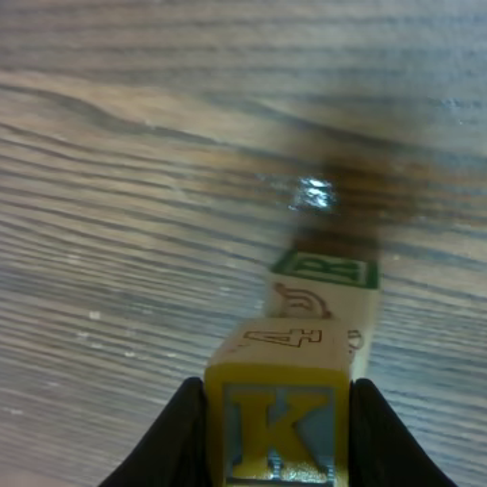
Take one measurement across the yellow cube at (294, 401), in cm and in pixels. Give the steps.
True size ≈ 2.5 cm
Edges: (208, 401), (348, 402)
Size in pixels = √((348 − 208)² + (402 − 401)²) = 140 px
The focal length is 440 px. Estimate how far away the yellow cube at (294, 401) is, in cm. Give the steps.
Distance = focal length × true size / size in pixels = 440 × 2.5 / 140 = 7.9 cm
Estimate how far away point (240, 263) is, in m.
0.150
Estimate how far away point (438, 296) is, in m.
0.141
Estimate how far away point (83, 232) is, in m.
0.159
